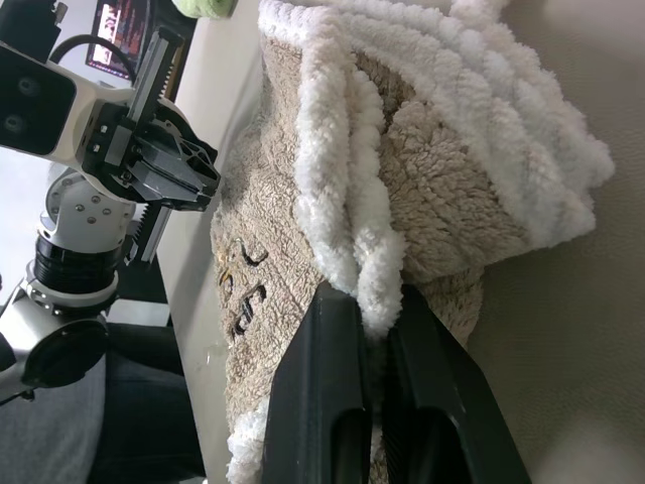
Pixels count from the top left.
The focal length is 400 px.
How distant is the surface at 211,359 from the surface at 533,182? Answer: roughly 22.8 cm
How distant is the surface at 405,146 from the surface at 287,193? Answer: roughly 5.5 cm
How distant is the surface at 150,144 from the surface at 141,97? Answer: roughly 2.4 cm
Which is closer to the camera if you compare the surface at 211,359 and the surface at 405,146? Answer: The surface at 405,146 is closer.
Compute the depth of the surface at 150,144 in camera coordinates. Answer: About 19.7 cm.
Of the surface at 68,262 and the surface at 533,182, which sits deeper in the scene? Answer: The surface at 68,262 is further away.
